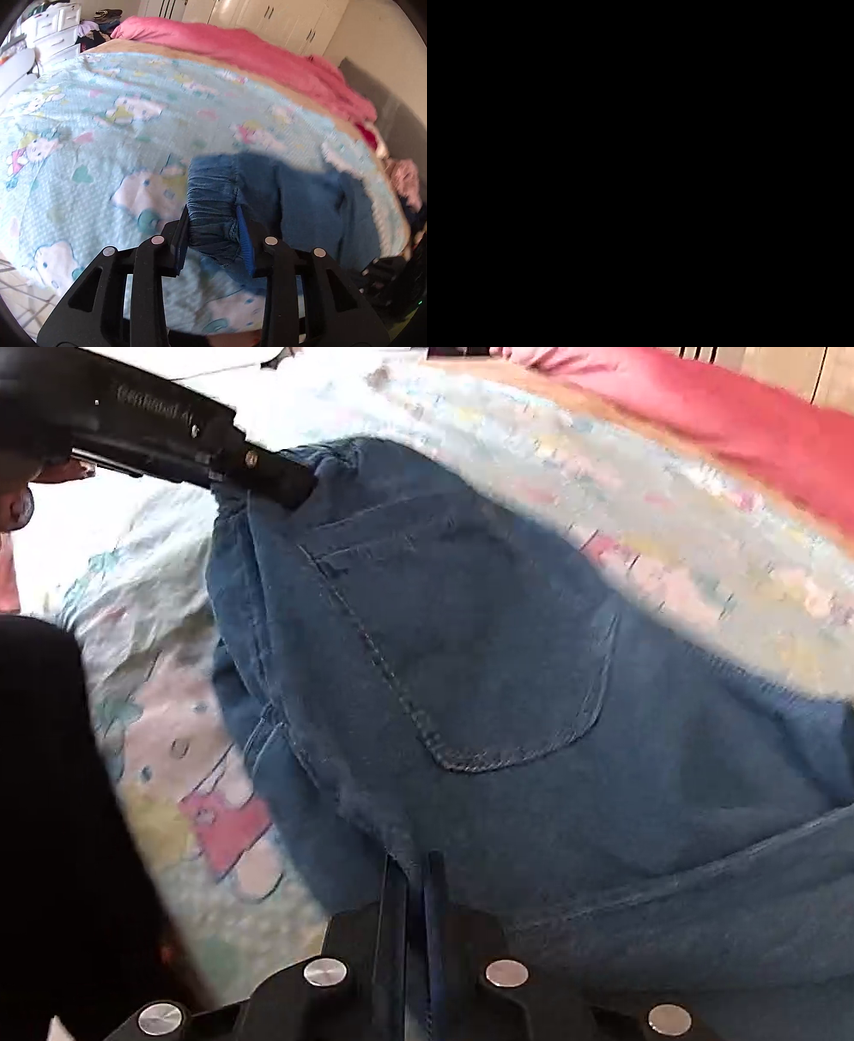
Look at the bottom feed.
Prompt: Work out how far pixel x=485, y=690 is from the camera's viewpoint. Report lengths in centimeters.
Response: 16.8 cm

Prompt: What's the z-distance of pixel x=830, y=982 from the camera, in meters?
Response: 0.114 m

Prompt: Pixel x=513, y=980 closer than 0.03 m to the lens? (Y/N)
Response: N

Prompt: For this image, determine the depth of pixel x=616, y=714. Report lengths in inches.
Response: 6.6 in

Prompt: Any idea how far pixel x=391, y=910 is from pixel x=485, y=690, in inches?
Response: 3.6 in

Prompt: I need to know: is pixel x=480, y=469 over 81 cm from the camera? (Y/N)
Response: N

